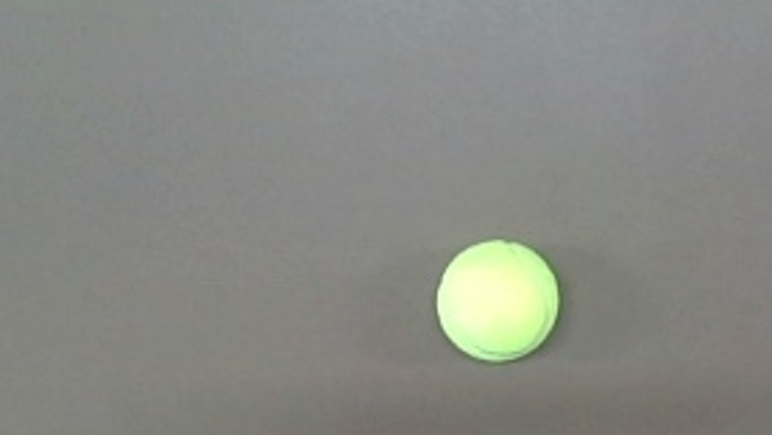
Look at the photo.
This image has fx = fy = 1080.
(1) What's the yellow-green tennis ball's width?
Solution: Something like 6.4 cm.
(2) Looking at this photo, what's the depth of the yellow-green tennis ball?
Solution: Roughly 57.0 cm.
